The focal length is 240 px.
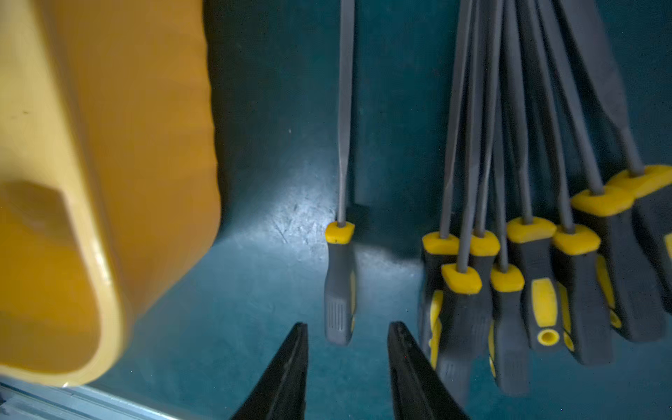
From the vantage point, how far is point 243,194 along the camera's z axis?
0.124 meters

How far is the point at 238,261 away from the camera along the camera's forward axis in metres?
0.138

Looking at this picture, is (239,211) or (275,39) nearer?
(275,39)

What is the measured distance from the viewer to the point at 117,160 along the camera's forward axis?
0.211ft

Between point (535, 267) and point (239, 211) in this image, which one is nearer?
point (535, 267)

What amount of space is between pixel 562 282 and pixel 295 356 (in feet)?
0.368

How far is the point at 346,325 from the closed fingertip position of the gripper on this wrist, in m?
0.022

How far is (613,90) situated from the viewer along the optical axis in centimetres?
8.6

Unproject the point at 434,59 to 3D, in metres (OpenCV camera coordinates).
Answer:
(0.038, -0.054, 0.092)

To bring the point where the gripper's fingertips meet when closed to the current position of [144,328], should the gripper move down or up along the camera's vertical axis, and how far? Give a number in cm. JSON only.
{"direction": "down", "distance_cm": 3.1}

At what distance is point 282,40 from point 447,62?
6.8cm

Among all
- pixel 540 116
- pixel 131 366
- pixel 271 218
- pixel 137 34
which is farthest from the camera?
pixel 131 366

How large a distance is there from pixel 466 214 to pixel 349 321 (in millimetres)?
72

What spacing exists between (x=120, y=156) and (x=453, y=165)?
114 millimetres

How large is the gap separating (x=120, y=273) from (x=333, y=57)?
0.333 feet

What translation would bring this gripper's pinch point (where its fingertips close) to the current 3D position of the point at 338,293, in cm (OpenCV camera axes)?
(0.0, -1.2, 1.8)

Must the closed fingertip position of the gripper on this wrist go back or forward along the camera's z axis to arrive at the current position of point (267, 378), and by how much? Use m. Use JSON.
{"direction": "back", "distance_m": 0.024}

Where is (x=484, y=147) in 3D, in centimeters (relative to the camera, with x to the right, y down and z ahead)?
(6.0, -2.3, 9.5)

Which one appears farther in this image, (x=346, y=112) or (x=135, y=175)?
(x=346, y=112)

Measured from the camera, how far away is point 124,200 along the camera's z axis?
0.219 feet

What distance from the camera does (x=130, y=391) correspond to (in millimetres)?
200

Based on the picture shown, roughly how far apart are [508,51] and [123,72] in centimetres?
12.4

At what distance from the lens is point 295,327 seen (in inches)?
3.58

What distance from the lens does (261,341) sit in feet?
0.510

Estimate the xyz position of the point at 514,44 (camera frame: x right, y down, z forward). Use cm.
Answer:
(6.4, -5.4, 8.4)

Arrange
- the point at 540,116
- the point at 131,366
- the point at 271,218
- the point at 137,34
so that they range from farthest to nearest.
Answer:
the point at 131,366 > the point at 271,218 > the point at 540,116 > the point at 137,34

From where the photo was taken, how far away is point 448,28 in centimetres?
8.9
